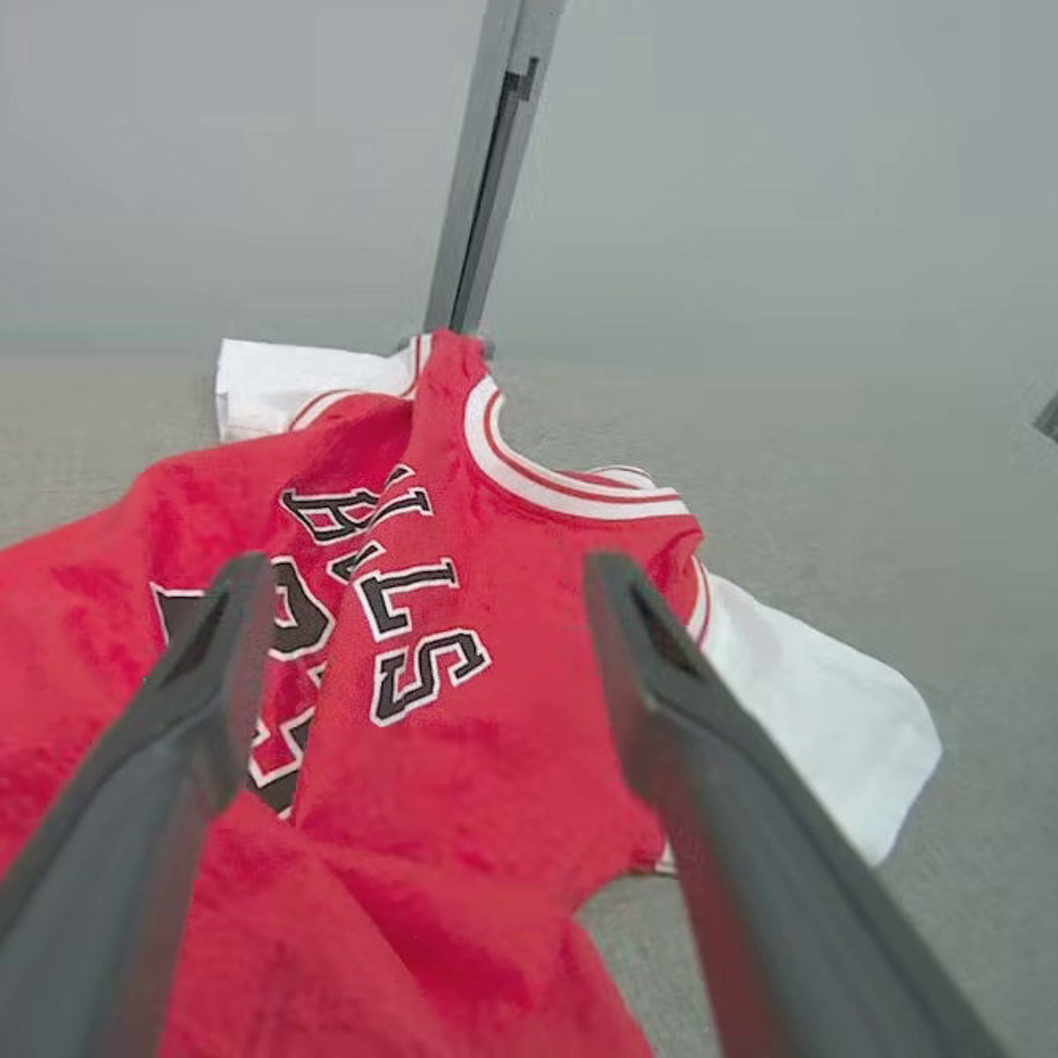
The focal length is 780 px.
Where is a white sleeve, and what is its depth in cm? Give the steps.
Position in the image: (840, 710)
Edge pixels: (740, 587), (912, 802)
Apparent size = √((912 - 740)² + (802 - 587)²) = 275 px
Physical size ≈ 10.9 cm
Distance = focal length × physical size / apparent size = 780 × 10.9 / 275 = 30.9 cm
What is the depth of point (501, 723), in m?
0.28
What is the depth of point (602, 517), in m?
0.36
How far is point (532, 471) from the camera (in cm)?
36.9
